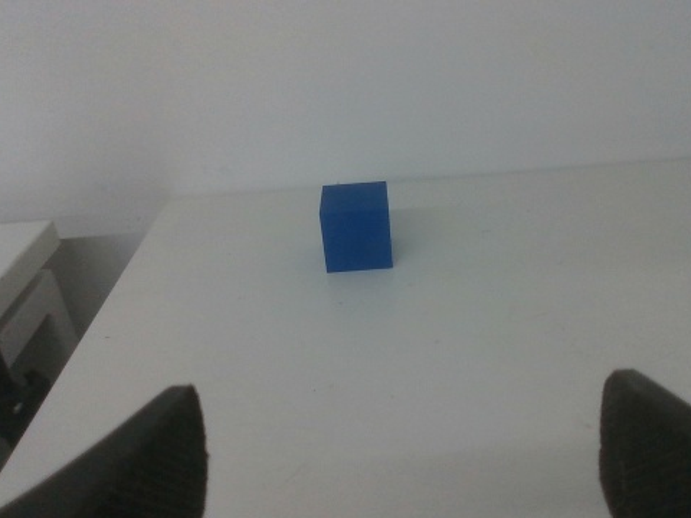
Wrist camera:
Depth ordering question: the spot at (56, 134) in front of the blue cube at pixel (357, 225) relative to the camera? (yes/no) No.
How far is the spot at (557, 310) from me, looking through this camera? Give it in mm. 424 millimetres.
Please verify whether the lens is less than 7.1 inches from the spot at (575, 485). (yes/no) No.
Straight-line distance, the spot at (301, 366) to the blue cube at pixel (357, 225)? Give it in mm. 120 millimetres.
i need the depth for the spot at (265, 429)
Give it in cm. 35.7 centimetres.
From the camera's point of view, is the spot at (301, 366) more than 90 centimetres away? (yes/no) No.
